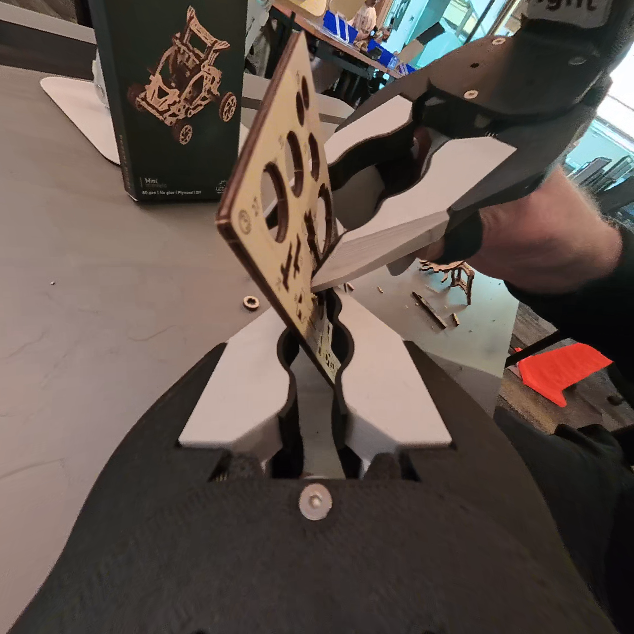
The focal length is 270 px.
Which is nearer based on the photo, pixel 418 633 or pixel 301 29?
pixel 418 633

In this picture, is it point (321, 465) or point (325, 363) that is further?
point (321, 465)

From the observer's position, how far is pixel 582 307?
20.9 centimetres

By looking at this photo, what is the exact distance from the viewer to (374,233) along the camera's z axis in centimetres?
11.1

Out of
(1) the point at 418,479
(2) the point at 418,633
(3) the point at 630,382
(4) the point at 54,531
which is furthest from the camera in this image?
(3) the point at 630,382

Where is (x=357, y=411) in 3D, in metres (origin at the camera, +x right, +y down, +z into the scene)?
(0.011, 0.025, 0.070)

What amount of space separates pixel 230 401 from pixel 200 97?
24.6cm

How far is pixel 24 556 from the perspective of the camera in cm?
9.8

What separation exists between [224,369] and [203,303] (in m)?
0.127

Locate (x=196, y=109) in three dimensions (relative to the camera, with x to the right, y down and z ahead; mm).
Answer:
(-95, -164, 210)

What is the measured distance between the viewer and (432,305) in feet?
1.078

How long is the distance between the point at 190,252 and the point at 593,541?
39.4 centimetres

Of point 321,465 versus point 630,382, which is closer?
point 321,465

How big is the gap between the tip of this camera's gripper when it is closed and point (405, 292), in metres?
0.203

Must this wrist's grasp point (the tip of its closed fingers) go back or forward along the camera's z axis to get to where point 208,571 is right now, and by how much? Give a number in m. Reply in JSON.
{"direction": "back", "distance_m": 0.111}

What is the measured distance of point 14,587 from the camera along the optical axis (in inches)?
3.67

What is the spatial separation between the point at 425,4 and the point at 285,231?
259.54 inches

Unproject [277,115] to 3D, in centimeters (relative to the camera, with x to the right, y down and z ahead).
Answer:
(-1.1, -5.7, 7.6)

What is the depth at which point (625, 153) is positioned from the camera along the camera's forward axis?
13.354 ft

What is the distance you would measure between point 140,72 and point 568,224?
11.57 inches

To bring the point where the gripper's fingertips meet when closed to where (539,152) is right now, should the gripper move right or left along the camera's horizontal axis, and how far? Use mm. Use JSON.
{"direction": "right", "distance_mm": 88}

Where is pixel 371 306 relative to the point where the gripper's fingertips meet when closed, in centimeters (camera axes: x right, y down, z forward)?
(5.7, 0.5, 12.5)

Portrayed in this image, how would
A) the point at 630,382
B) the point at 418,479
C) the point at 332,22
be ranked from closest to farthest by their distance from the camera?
the point at 418,479
the point at 630,382
the point at 332,22

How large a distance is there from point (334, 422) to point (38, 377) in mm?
157

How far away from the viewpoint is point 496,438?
6.4 cm

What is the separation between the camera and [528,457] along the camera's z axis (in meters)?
0.238

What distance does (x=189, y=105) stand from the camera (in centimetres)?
20.5
